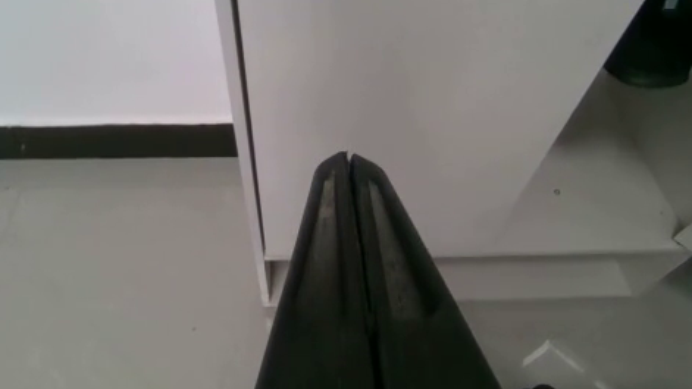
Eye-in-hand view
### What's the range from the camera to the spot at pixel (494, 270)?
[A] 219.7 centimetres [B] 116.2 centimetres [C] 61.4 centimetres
[C] 61.4 centimetres

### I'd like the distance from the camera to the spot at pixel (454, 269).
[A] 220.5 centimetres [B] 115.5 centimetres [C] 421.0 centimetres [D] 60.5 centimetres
[D] 60.5 centimetres

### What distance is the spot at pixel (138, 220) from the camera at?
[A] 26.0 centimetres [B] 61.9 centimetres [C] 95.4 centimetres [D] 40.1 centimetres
[B] 61.9 centimetres

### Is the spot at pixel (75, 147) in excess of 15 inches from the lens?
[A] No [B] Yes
[B] Yes

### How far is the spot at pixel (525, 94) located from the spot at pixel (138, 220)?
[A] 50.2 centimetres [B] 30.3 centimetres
[A] 50.2 centimetres

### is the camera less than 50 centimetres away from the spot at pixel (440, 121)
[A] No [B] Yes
[B] Yes

